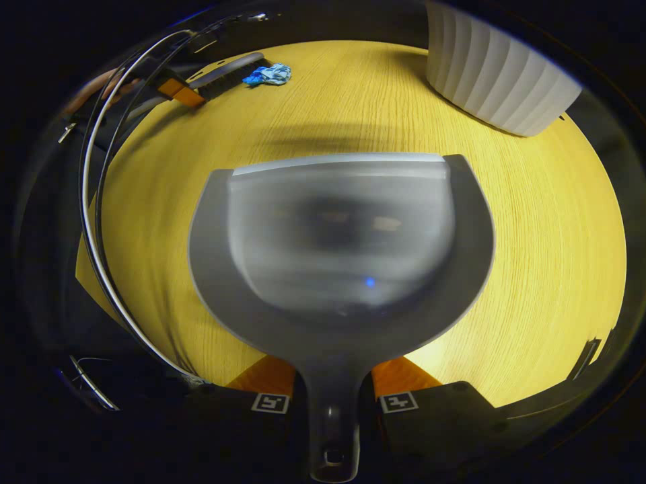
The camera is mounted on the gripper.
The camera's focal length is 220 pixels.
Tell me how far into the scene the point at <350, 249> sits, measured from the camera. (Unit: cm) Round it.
Somewhere near 15cm.
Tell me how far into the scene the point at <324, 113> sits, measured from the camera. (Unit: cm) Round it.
Somewhere near 20cm.
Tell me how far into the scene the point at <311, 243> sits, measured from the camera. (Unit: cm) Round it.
Somewhere near 16cm.
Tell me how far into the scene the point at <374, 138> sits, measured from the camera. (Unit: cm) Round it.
Somewhere near 17cm.
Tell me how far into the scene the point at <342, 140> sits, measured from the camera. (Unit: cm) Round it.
Somewhere near 18cm.
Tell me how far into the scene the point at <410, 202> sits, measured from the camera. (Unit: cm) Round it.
Somewhere near 15cm.
